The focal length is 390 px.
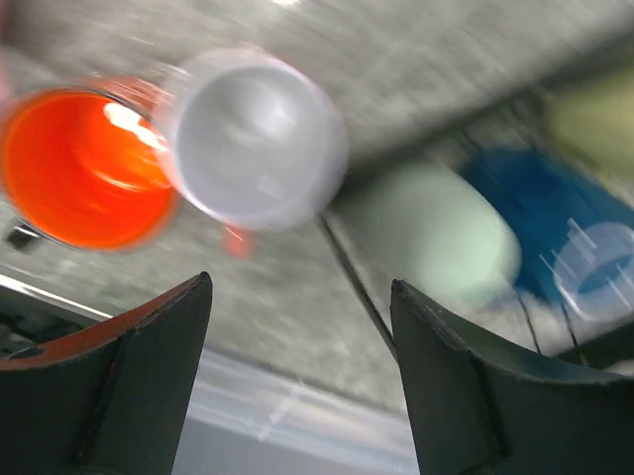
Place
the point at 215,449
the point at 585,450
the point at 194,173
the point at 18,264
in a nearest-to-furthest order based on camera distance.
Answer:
the point at 585,450
the point at 194,173
the point at 18,264
the point at 215,449

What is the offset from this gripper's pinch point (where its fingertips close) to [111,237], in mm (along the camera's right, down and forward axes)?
(-108, -19, 66)

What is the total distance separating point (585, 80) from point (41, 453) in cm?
33.1

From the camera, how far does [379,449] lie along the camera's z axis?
46.8cm

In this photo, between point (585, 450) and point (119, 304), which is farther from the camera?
point (119, 304)

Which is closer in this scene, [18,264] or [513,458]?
[513,458]

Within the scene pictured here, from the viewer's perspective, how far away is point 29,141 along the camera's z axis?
0.198 m

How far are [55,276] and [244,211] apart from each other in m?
0.207

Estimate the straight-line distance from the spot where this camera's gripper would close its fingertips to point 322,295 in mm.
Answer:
206

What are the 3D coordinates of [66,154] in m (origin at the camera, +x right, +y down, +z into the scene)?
(-0.161, -0.055, 0.248)

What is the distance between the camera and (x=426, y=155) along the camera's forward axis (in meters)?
0.304

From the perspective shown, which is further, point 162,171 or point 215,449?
point 215,449

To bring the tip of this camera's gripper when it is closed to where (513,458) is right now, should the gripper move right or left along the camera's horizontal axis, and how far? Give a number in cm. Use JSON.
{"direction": "right", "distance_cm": 3.8}

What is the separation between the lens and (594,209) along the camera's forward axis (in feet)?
0.654

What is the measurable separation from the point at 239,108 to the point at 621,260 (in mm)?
228

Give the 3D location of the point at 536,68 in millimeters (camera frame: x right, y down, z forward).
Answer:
(163, -126, 282)

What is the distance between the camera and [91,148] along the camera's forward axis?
266mm

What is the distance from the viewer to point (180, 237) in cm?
30.9

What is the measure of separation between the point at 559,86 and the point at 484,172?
93 millimetres

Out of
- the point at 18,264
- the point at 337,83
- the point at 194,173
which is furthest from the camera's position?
the point at 18,264

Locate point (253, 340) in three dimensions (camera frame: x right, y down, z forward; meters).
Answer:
(-0.059, 0.096, 0.367)

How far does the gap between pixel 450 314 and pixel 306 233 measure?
0.222 metres

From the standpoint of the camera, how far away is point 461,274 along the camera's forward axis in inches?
7.66

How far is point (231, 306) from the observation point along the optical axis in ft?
1.134

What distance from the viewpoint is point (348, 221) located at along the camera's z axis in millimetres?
321

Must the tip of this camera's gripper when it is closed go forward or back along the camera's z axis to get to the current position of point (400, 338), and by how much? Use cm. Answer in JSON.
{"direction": "back", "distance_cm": 1.9}

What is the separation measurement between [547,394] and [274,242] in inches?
11.07
